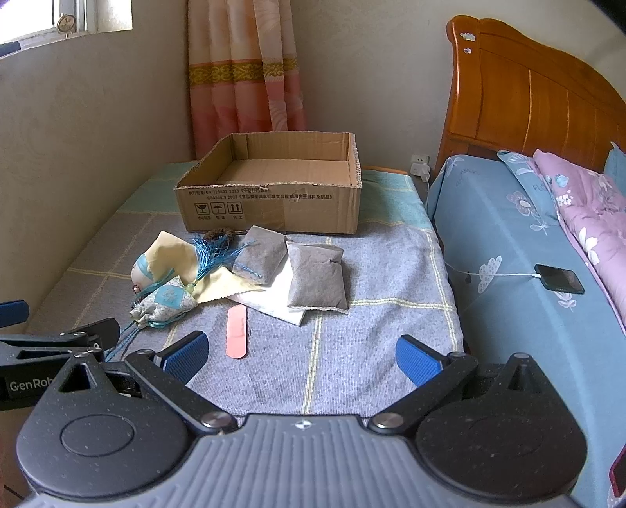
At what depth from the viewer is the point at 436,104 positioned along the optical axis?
39.93 inches

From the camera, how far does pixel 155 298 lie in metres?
0.286

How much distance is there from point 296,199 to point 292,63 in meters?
0.715

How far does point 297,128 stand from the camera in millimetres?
930

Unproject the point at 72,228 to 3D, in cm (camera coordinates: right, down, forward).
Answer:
(-39.8, -6.9, 37.6)

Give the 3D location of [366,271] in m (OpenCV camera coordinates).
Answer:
(0.074, 0.003, 0.352)

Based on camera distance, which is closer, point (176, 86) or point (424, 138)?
point (176, 86)

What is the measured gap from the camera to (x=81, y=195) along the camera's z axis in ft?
1.281

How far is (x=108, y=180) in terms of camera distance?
0.457 m

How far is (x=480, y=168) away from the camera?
0.885m

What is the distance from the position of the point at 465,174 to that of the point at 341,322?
84.9cm

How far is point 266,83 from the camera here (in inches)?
28.18

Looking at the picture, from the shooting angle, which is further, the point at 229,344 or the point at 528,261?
the point at 528,261

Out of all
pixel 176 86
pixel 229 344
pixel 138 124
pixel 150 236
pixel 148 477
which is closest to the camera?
pixel 148 477

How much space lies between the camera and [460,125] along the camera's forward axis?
0.902 m

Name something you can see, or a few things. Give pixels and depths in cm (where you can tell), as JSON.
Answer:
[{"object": "blue sheet", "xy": [509, 250], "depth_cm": 59.9}, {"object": "pink quilt", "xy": [587, 211]}, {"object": "floral drawstring pouch", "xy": [166, 301], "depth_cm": 28.8}, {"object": "pink plaster strip", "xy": [237, 331], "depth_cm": 28.6}, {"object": "curtain", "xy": [243, 70], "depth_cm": 67.2}, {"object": "phone", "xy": [560, 278]}]

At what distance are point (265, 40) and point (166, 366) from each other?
2.865ft

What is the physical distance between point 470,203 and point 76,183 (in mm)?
1025
